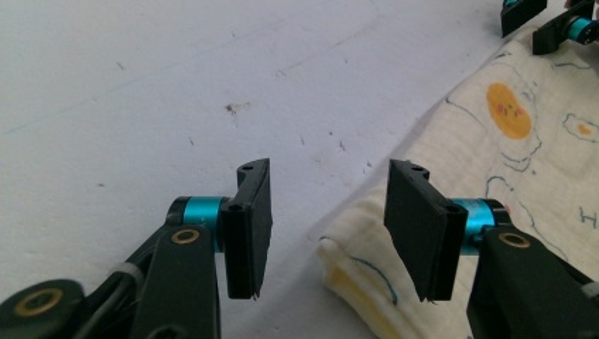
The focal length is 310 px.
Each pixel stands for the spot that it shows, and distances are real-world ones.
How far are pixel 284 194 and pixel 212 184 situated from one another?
0.101 ft

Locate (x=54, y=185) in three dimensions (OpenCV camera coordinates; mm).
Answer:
(-91, 6, 112)

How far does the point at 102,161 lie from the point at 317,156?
0.301ft

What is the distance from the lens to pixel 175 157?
0.13m

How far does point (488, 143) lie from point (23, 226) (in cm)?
20.9

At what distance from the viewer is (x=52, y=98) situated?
0.13 metres

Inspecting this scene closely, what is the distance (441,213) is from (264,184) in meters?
0.05

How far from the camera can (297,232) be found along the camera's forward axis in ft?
0.41

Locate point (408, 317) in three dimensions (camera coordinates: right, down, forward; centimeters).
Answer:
(3.8, 5.1, 10.5)

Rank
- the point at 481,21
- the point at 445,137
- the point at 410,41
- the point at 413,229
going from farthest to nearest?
the point at 481,21, the point at 410,41, the point at 445,137, the point at 413,229

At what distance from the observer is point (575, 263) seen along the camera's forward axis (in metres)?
0.15

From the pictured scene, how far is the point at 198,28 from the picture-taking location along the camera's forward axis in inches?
6.97

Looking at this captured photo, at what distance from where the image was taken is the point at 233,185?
0.13 metres

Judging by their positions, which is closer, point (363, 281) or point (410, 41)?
point (363, 281)

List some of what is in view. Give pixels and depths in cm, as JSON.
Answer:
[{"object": "cloth", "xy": [368, 274], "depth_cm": 10.7}]

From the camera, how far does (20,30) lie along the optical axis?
14.6cm

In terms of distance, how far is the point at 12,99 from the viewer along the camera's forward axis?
126mm

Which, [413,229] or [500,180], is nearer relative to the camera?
[413,229]
